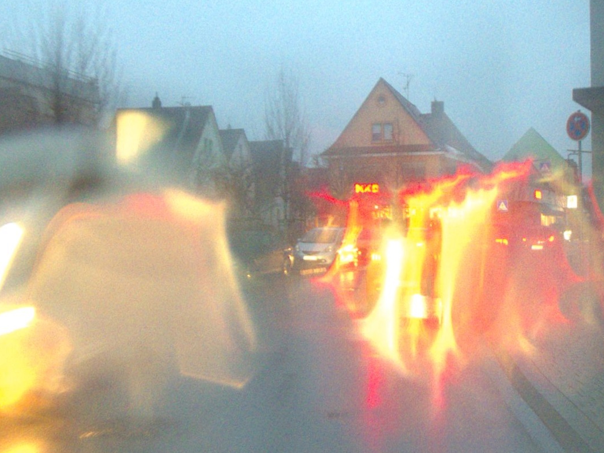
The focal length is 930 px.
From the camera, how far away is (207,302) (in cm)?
2670

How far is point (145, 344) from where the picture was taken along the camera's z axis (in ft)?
35.7

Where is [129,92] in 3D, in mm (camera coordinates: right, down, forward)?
(-3531, -2602, 19102)

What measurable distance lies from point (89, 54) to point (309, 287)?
17031 mm

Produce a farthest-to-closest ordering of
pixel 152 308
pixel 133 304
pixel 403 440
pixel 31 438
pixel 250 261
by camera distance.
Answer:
pixel 250 261 > pixel 152 308 > pixel 133 304 > pixel 31 438 > pixel 403 440

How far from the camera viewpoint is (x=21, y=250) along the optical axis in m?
8.32

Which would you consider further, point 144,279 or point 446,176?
point 446,176

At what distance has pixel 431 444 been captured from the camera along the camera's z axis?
664 centimetres

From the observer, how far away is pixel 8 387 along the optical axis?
805 centimetres

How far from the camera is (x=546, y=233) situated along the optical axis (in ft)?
143

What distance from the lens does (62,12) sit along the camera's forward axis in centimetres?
1873

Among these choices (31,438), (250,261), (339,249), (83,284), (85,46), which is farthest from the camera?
(339,249)

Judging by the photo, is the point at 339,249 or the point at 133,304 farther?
the point at 339,249

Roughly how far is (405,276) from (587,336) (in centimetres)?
542

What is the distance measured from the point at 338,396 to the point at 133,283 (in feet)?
10.4

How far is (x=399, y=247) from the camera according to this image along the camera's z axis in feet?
57.9

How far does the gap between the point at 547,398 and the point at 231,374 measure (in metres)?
3.19

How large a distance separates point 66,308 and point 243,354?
10.6 feet

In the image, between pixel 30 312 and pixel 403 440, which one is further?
pixel 30 312

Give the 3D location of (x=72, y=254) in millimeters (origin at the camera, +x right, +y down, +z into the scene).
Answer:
(-2269, 269, 9264)

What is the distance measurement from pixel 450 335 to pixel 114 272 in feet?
29.7

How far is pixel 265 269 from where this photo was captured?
27.2m

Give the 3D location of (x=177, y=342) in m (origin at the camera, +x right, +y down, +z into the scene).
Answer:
(-1.61, 1.43, 12.07)
